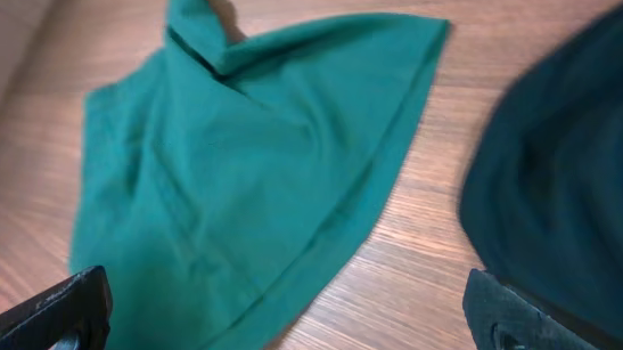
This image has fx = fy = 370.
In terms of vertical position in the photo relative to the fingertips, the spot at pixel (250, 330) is further down.
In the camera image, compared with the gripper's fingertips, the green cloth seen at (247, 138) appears higher.
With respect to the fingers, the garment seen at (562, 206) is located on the right.
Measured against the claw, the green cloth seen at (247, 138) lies left.
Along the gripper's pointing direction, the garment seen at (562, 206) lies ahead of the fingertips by 111 mm.
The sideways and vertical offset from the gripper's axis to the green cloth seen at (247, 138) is 54 mm to the left and 85 mm down.
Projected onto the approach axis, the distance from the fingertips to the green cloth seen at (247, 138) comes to 302 mm.
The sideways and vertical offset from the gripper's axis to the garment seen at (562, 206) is 155 mm to the right and 48 mm down.
